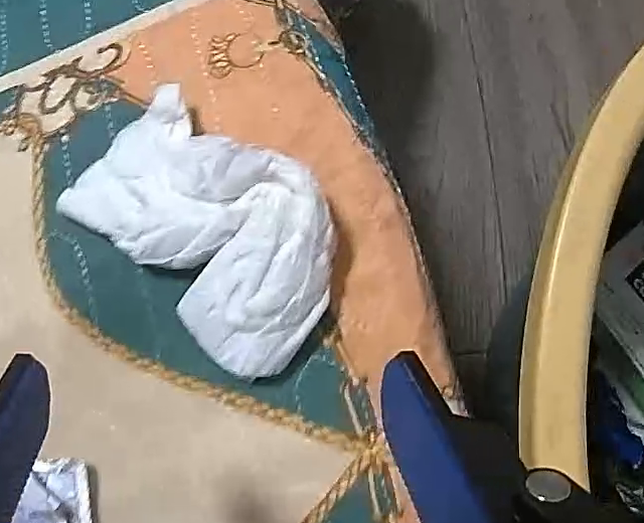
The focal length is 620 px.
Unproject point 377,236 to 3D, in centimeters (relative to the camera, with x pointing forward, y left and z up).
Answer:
(18.7, -1.7, 0.7)

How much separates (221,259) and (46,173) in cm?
8.0

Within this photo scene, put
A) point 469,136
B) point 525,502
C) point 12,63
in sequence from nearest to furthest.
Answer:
point 525,502, point 12,63, point 469,136

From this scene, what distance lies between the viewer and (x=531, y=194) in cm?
42.4

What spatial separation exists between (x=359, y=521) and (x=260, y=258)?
8.2cm

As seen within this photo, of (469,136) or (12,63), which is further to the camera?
(469,136)

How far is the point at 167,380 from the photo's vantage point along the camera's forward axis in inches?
7.26

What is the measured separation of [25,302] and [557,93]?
0.397 m

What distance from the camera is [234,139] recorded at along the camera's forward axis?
195mm

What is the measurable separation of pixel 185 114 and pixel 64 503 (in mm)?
131

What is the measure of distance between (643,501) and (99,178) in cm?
34.7

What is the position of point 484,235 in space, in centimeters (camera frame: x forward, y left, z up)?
(42.2, -11.4, 1.6)

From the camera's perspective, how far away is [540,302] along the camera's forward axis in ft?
0.495

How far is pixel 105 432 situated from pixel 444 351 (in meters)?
0.108

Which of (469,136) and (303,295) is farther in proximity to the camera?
(469,136)

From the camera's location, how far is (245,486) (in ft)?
0.578

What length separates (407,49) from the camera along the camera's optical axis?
45.1 centimetres

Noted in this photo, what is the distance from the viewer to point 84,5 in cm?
21.1

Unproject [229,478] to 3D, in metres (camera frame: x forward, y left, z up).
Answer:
(0.177, 0.026, -0.066)

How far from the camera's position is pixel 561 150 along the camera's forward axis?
1.403 feet

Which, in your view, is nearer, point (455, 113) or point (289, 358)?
point (289, 358)

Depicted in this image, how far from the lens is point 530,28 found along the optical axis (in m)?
0.447

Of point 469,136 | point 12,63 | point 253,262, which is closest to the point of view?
point 253,262
